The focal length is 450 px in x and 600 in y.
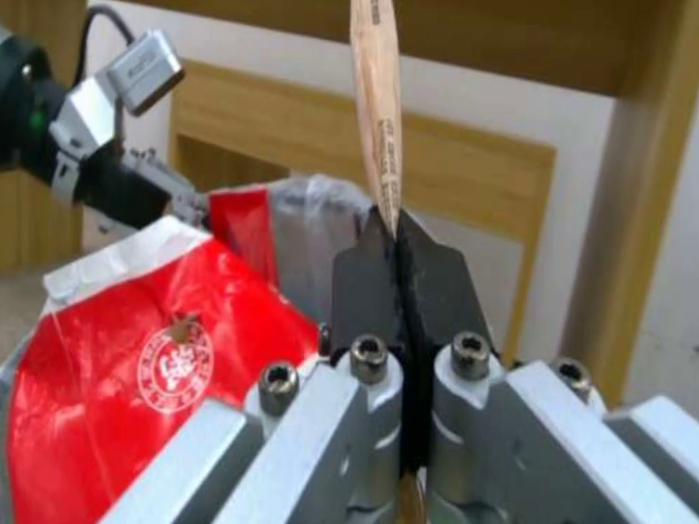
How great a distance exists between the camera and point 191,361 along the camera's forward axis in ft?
0.715

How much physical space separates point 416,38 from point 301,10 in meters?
0.265

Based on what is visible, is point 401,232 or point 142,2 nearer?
point 401,232

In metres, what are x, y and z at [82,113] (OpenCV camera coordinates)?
(-0.158, -0.066, 0.263)

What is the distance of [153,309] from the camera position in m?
0.223

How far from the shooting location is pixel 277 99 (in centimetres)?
64.7

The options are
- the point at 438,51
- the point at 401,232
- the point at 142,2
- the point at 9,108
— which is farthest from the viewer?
the point at 142,2

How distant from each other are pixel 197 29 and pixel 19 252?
676 millimetres

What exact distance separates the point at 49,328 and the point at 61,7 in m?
1.235

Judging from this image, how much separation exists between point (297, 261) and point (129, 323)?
102mm

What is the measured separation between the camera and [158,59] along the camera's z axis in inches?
10.73

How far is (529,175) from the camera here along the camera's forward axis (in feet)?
1.758

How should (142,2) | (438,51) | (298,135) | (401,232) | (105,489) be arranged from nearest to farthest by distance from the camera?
(401,232)
(105,489)
(298,135)
(438,51)
(142,2)

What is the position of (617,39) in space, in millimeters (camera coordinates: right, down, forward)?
(466, -289, 759)

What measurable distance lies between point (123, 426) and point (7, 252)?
4.248ft

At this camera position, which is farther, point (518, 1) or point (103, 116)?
point (518, 1)

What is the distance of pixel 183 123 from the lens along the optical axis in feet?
2.402

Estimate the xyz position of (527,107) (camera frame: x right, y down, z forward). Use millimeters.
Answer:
(421, -275, 1047)

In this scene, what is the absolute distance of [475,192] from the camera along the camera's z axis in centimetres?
56.1

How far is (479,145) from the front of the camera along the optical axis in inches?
21.77

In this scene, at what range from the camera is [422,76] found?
1087 millimetres

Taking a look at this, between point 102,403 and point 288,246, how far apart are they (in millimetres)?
122

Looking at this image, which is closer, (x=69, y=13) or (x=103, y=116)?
(x=103, y=116)
